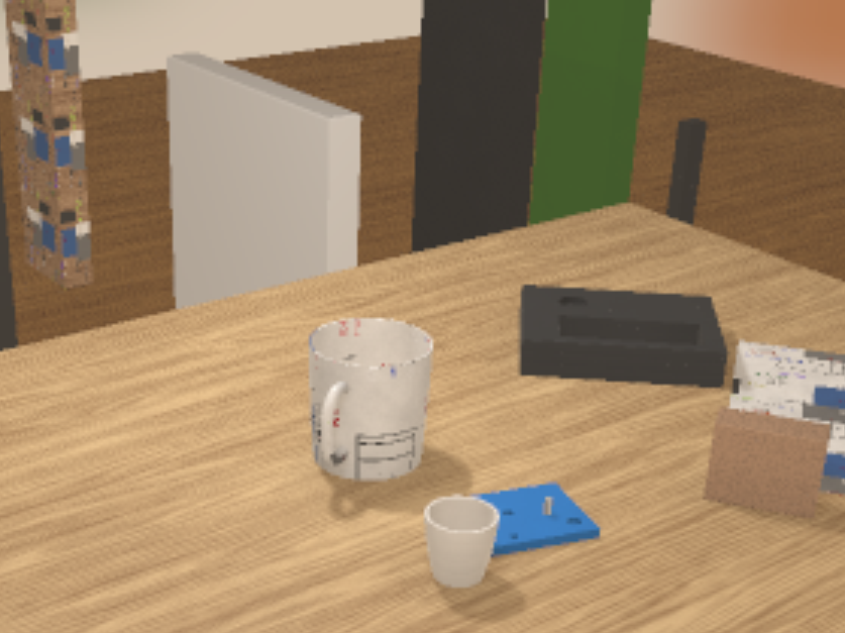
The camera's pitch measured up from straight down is 68 deg.
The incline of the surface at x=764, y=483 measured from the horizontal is 90 deg.
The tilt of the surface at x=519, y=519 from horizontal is 0 deg.
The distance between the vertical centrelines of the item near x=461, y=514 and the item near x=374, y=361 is 0.193 m.
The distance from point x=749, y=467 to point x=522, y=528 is 0.192 m.
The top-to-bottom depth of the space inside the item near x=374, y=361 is 0.098 m.
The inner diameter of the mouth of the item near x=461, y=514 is 0.048 m.
